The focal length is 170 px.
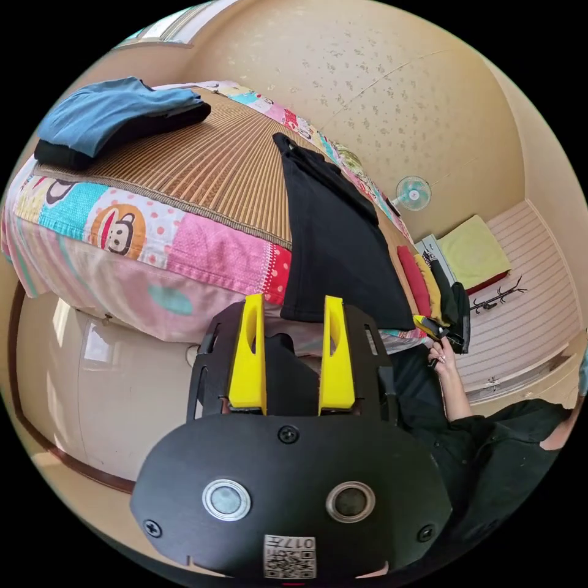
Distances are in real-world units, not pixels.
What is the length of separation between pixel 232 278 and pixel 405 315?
0.487 m

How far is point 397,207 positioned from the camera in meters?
1.593

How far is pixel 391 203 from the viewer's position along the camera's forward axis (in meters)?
1.429

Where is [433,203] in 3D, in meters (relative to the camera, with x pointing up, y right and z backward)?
(1.182, 1.683, -1.524)

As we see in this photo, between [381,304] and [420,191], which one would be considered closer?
[381,304]

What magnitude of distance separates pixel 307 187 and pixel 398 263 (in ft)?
1.838

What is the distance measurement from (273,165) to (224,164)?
0.494ft

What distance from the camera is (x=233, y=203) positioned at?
0.735ft

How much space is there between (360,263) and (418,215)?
218.2 centimetres

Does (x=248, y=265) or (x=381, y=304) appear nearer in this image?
(x=248, y=265)

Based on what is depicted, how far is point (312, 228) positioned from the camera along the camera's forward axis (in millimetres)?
293

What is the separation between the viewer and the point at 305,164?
0.389 metres

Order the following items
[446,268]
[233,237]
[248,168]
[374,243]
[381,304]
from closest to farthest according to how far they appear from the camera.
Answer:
[233,237] → [248,168] → [381,304] → [374,243] → [446,268]

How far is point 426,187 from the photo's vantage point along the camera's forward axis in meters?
1.135

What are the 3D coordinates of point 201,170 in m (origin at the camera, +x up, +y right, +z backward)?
(0.209, -0.154, -0.208)

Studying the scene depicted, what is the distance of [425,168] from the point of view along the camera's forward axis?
3.864 feet

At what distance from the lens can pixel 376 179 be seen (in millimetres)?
1428

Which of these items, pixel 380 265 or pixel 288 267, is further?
pixel 380 265

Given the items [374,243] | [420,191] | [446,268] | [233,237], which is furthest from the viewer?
[446,268]

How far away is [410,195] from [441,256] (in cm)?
107.8

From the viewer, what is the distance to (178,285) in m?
0.173

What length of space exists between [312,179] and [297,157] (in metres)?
0.074

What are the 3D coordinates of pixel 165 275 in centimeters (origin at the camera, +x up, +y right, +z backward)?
(2.7, -14.3, -15.5)
